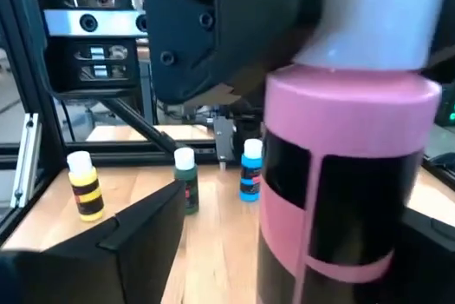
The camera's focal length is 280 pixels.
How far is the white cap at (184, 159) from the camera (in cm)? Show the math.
Real size: about 3.0 cm
Endpoints: (184, 148), (184, 169)
Size in the image = 169 - 148 = 21 px
Distance = focal length * real size / size in the image = 280 * 3.0 / 21 = 40.0 cm
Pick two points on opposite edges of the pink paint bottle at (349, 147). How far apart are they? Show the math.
Real size: about 3.0 cm
Endpoints: (265, 143), (422, 151)
Size in the image = sqrt((422 - 265)^2 + (151 - 143)^2) = 157 px
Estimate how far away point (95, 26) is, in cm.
10.7
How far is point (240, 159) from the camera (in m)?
0.539
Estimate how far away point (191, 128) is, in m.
0.692
